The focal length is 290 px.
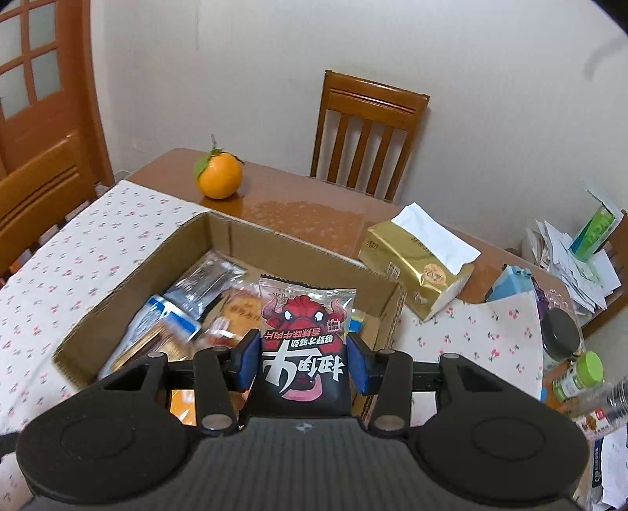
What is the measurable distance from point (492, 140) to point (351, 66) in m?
0.591

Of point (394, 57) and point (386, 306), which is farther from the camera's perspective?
point (394, 57)

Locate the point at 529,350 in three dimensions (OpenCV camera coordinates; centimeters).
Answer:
(28.2, 10.1, 27.5)

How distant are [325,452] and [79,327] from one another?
0.263 metres

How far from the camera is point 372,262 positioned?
1.270 feet

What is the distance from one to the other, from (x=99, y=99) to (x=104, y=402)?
216.4 cm

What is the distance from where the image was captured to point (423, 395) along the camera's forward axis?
28.1 centimetres

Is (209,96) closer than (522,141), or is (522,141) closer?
(522,141)

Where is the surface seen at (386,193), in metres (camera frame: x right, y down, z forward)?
(0.322, -0.297, 1.085)

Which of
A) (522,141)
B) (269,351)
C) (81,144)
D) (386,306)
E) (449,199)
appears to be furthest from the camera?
(449,199)

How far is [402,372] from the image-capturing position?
80 mm

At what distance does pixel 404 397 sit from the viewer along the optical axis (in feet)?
0.217

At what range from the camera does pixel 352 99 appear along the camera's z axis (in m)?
0.916

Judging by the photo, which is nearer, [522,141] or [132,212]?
[132,212]

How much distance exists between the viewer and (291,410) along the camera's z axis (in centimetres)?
11.3

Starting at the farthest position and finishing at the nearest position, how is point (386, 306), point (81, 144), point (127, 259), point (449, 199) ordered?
point (449, 199) → point (81, 144) → point (127, 259) → point (386, 306)

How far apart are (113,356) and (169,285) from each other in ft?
0.363

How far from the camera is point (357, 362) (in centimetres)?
11.3

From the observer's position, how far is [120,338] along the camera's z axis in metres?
0.265

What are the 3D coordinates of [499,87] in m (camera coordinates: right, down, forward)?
(0.685, -0.636, 0.703)

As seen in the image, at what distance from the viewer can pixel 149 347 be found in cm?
23.3

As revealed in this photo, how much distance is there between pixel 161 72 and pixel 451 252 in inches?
62.16

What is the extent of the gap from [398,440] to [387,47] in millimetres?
1130
